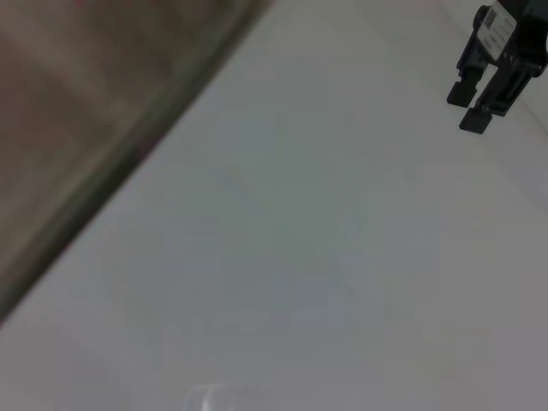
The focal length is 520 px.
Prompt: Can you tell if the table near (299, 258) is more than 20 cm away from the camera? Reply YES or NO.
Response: YES

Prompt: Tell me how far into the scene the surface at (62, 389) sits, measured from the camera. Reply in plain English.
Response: The range from the camera to the surface at (62, 389) is 38 cm.

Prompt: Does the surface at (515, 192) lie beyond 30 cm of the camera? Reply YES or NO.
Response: YES

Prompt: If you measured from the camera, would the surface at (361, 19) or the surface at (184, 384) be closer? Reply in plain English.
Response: Looking at the surface at (361, 19) and the surface at (184, 384), the camera sits closer to the surface at (184, 384).

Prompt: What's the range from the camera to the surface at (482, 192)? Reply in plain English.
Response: The depth of the surface at (482, 192) is 51 cm.

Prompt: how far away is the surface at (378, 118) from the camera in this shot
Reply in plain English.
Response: The surface at (378, 118) lies at roughly 50 cm from the camera.

